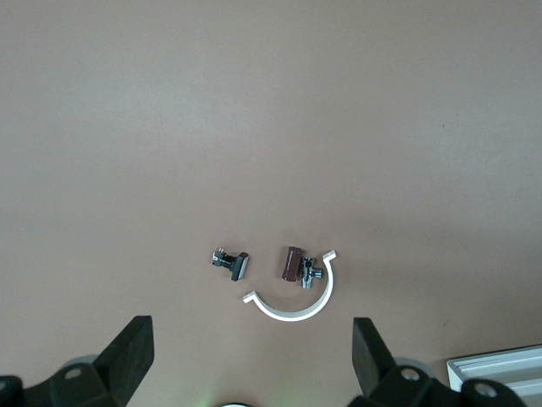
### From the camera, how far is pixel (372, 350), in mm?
approximately 120 millimetres

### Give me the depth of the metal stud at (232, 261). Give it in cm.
approximately 64.5 centimetres

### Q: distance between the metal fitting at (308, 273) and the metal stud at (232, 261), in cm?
approximately 14.6 centimetres

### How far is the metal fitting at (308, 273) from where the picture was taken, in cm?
approximately 63.9 centimetres

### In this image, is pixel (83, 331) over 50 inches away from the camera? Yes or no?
no

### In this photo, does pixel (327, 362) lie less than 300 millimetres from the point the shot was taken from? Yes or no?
no

